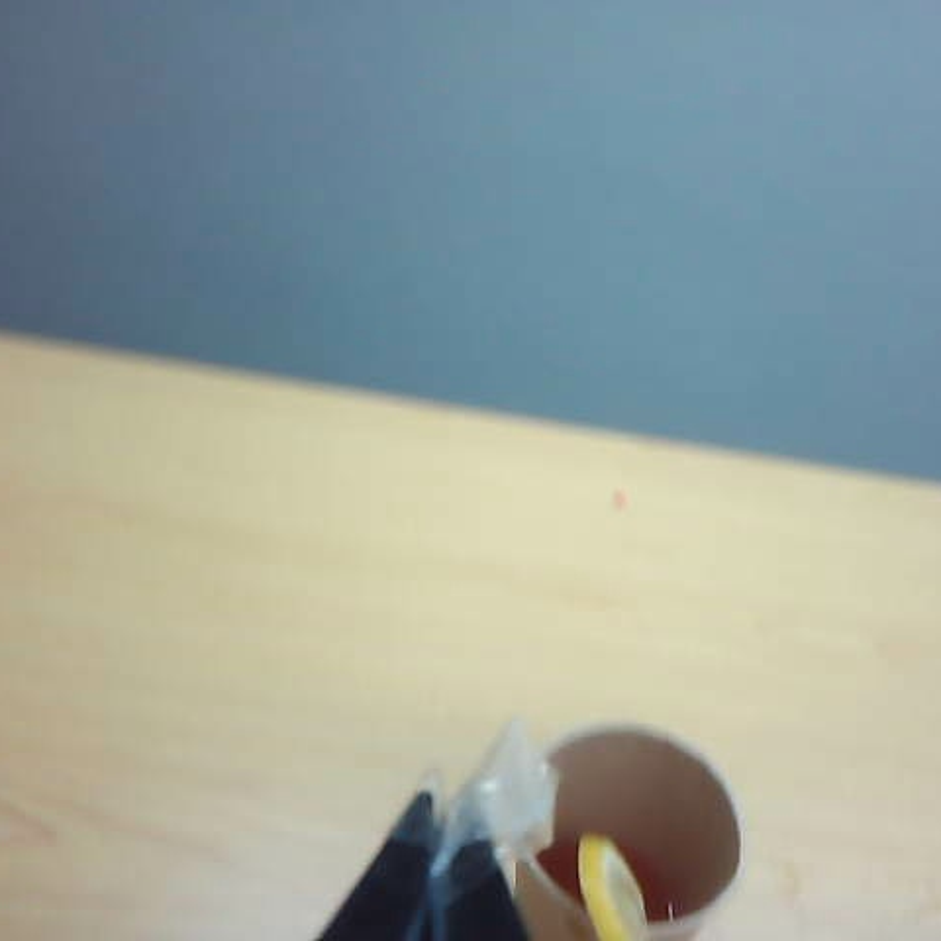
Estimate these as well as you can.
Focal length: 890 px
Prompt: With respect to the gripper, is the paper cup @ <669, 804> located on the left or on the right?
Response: right

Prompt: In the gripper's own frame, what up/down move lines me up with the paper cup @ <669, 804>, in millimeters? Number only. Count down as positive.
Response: 178

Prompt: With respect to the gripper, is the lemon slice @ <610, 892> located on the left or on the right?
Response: right

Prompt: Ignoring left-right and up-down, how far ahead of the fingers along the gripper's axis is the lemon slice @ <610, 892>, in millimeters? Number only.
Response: 92

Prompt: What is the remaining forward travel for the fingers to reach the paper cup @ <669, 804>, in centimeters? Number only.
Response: 15.7

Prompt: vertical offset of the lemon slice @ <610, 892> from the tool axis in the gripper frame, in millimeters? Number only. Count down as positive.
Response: 138

